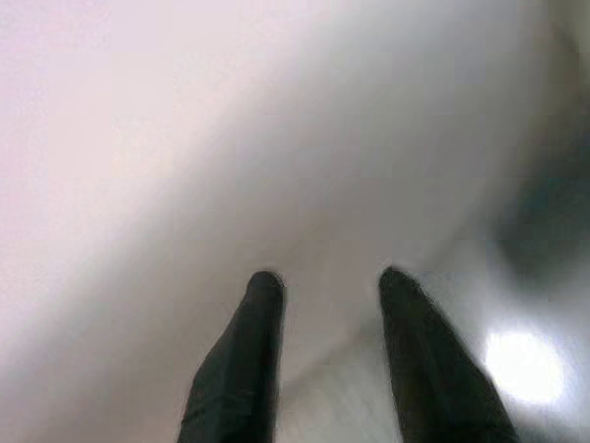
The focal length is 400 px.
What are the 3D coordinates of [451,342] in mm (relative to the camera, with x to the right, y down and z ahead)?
(29, 23, 74)

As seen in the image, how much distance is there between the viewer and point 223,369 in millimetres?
69

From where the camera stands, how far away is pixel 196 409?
6.5 centimetres

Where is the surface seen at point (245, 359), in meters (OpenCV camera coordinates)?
(-0.009, 0.024, 0.070)

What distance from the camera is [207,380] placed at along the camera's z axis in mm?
69

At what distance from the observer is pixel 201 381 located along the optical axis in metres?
0.070

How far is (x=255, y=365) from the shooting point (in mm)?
69

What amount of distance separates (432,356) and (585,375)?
1.578 feet

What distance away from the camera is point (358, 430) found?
18.80 inches

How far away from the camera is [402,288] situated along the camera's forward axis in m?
0.091

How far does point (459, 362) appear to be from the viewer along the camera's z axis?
0.069 meters

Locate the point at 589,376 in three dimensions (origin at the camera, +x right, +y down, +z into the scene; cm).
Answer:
(31.9, 16.8, 42.4)

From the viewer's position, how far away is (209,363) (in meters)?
0.072
